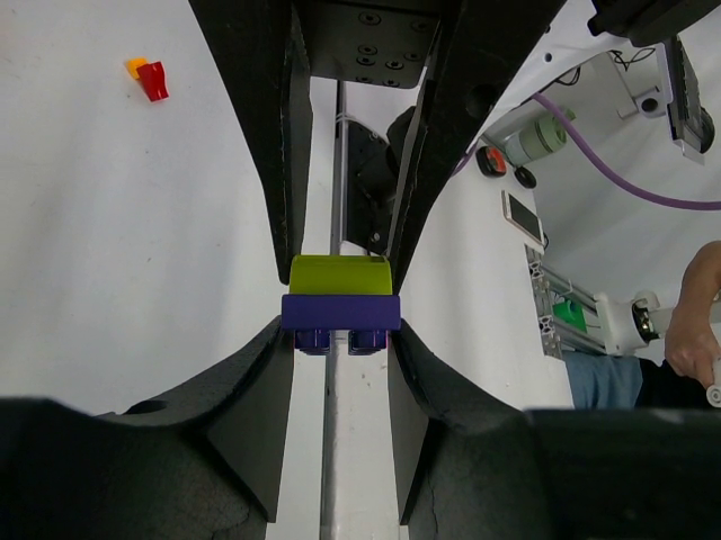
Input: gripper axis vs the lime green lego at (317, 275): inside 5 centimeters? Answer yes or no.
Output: yes
